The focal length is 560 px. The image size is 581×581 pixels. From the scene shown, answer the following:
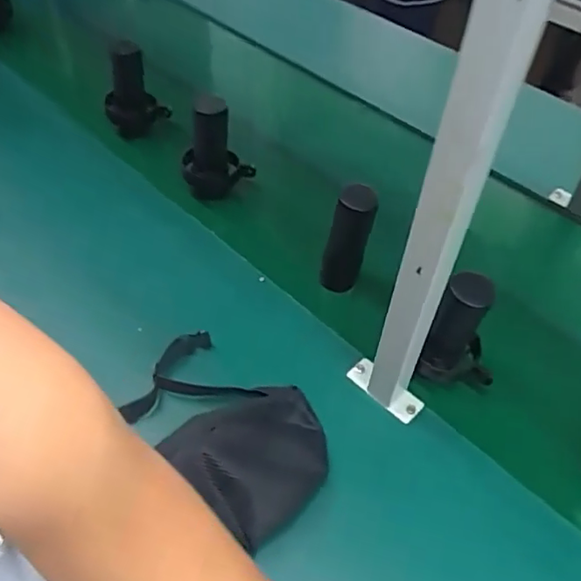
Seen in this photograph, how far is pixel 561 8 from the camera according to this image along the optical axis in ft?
5.227

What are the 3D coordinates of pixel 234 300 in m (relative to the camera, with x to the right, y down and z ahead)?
(-0.083, 0.015, 0.841)

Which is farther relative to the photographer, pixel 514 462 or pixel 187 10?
pixel 187 10

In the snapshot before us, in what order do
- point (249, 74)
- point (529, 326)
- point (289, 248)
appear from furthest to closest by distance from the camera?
point (249, 74)
point (289, 248)
point (529, 326)

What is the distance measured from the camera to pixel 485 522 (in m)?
0.626

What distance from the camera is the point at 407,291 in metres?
0.580

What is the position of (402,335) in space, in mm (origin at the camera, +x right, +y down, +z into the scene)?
(125, 50, 630)

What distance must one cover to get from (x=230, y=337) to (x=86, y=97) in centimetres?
108.2

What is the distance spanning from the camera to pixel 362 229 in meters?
0.757

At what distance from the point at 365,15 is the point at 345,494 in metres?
1.310

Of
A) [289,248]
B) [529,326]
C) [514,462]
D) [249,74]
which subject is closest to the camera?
[514,462]

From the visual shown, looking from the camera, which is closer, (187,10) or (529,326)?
(529,326)

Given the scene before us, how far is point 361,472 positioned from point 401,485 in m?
0.048

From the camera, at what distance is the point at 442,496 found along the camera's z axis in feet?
2.126

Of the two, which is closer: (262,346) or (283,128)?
(262,346)

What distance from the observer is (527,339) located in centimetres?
80.4

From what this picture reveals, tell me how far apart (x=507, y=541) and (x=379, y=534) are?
13.9cm

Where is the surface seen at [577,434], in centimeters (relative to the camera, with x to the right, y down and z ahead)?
(35.3, 17.7, 69.6)

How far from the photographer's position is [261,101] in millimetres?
1579

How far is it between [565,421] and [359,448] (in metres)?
0.264

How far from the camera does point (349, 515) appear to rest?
2.165ft

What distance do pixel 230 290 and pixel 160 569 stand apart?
0.582 m

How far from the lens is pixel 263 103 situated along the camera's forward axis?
157.7 centimetres
